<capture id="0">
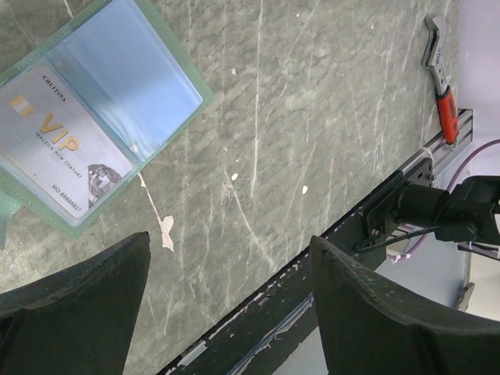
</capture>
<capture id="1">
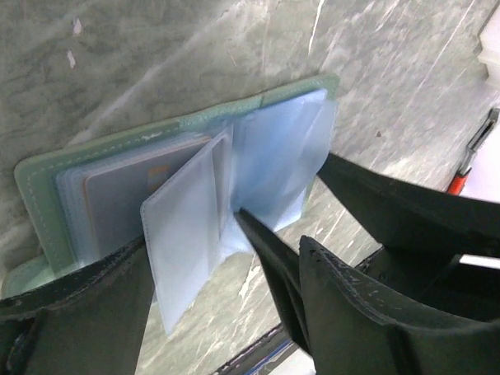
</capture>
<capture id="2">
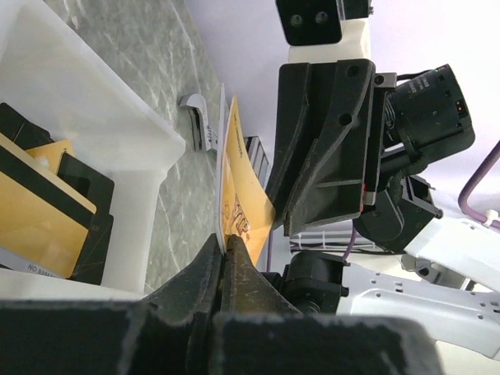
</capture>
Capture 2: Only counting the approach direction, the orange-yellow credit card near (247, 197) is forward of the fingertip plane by 0.8 inches.
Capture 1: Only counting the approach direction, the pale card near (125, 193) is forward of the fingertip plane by 0.2 inches.
